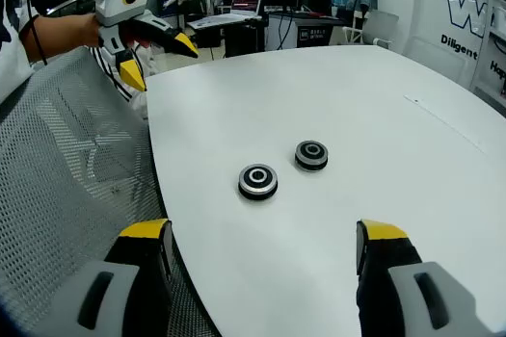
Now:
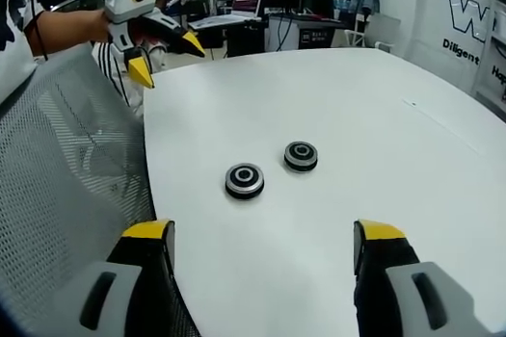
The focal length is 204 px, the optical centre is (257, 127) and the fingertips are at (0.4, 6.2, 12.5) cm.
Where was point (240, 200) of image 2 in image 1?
[253, 201]
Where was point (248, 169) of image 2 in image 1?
[261, 170]
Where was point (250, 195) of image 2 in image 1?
[263, 196]
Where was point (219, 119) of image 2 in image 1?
[225, 120]
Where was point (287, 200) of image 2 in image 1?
[298, 201]
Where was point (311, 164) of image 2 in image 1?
[322, 163]
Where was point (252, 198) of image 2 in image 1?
[265, 199]
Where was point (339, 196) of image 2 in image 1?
[349, 194]
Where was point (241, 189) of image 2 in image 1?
[255, 190]
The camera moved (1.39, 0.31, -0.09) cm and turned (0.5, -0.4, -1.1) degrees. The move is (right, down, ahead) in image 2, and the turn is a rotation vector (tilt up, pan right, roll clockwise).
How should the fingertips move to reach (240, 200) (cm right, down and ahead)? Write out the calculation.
Same point in image 1: (253, 201)
Lens distortion: small
Corrected for the turn = (253, 201) rotated by (-0.5, 0.4, 1.1) degrees = (253, 203)
Disparity in x = 253 - 240 = 13 px
Pixels from centre = 253 - 257 = -4 px
Depth = (focal length * move right - pixels from centre * move ahead) / disparity = (204 * 1.39 - (-4) * (-0.09)) / 13 = (283.56 - 0.36) / 13 = 283.2 / 13 = 21.8 cm
Right of the camera: about -1.9 cm
Down from the camera: about 8.2 cm
From the fingertips = (right, down, depth) - fingertips = (-1.9, 8.2, 21.8) - (0.4, 6.2, 12.5) = (-2.3, 2.0, 9.3) cm
Between the fingers? no
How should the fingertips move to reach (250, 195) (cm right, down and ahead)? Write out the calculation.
Same point in image 1: (263, 196)
Lens distortion: small
Corrected for the turn = (263, 196) rotated by (-0.5, 0.4, 1.1) degrees = (263, 198)
Disparity in x = 263 - 250 = 13 px
Pixels from centre = 263 - 257 = 6 px
Depth = (focal length * move right - pixels from centre * move ahead) / disparity = (204 * 1.39 - 6 * (-0.09)) / 13 = (283.56 - (-0.54)) / 13 = 284.1 / 13 = 21.9 cm
Right of the camera: about -0.8 cm
Down from the camera: about 7.6 cm
From the fingertips = (right, down, depth) - fingertips = (-0.8, 7.6, 21.9) - (0.4, 6.2, 12.5) = (-1.2, 1.4, 9.4) cm
Between the fingers? no
